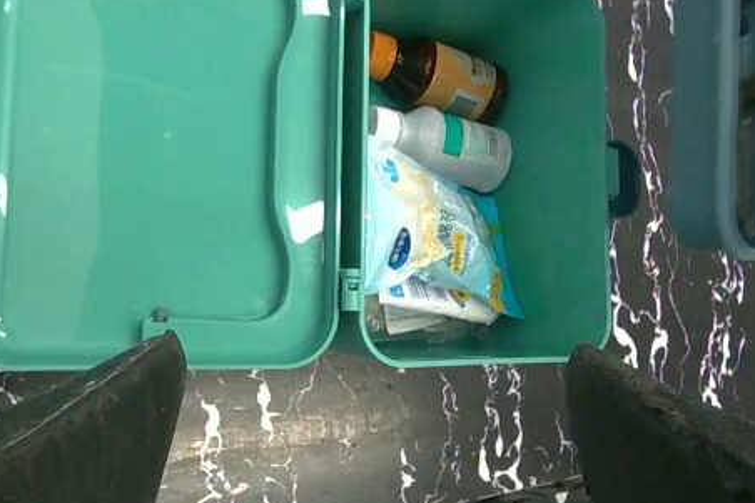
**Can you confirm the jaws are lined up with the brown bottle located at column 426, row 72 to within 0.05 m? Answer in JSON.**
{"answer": false}

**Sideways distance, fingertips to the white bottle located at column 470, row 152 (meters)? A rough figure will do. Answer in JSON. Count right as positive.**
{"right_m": 0.06}

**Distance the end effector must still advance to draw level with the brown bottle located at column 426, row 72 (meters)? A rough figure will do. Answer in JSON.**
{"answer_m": 0.28}

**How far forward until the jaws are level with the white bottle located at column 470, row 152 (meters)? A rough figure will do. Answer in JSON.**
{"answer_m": 0.25}

